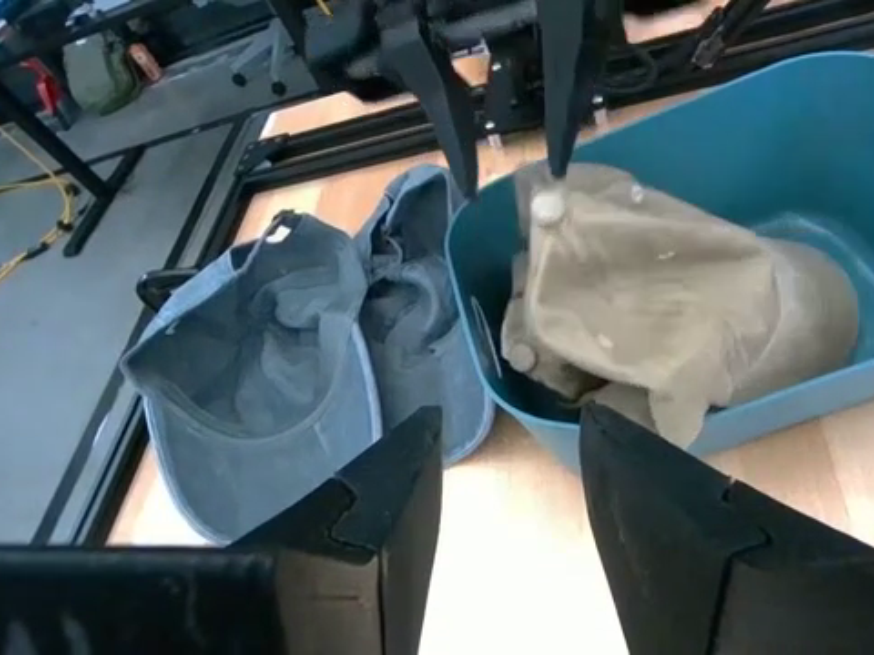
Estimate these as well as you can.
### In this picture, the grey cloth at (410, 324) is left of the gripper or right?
Left, I think.

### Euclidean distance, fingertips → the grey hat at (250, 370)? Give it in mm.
446 mm away.

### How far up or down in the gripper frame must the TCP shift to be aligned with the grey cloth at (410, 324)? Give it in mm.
Shift 105 mm down.

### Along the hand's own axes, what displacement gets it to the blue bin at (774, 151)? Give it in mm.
It's 206 mm to the right, 36 mm up and 321 mm forward in the gripper's frame.

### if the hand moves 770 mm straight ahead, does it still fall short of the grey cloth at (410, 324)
No

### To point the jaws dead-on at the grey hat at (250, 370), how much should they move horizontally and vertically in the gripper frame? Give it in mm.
Aligning the claw with the grey hat at (250, 370) in the tool frame takes 190 mm to the left and 150 mm down.

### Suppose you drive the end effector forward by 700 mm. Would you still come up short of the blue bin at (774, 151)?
No

